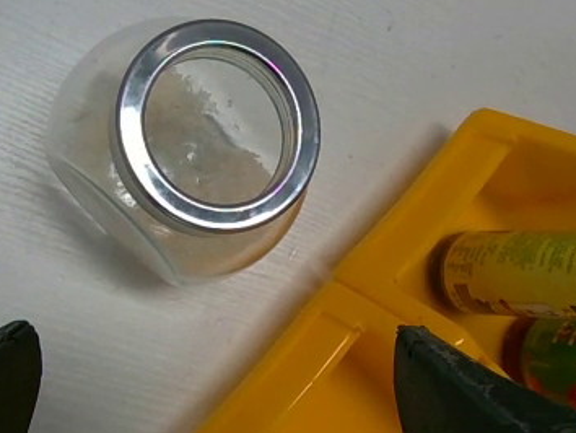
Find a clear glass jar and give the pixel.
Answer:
(200, 139)

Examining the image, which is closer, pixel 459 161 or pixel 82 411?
pixel 82 411

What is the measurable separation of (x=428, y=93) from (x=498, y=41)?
0.06 meters

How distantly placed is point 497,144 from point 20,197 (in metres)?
0.23

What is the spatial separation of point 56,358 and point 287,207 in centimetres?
13.9

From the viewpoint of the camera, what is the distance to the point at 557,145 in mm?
307

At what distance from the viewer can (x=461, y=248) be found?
1.071 feet

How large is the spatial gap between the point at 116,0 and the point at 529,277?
0.22m

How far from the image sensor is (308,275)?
0.33 metres

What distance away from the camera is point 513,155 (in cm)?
32.9

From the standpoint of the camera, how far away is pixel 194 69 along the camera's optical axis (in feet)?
0.67

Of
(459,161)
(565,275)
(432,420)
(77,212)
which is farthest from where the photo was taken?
(459,161)

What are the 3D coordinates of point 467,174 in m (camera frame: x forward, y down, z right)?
(0.315, -0.019, 0.085)

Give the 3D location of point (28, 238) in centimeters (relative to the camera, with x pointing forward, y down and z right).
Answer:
(27.5, 1.0, -11.5)

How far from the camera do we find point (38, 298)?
27.4 centimetres

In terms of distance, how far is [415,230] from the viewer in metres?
0.30

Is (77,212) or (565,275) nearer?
(565,275)

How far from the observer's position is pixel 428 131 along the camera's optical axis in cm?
35.7
